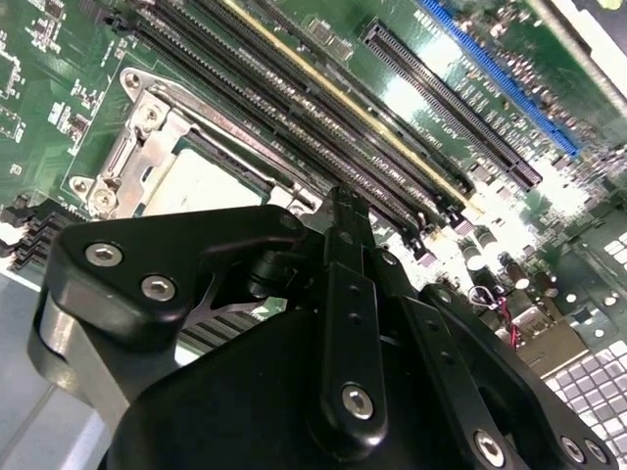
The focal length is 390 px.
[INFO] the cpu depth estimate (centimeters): 15.9
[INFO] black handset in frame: No
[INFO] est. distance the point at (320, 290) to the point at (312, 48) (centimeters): 9.0
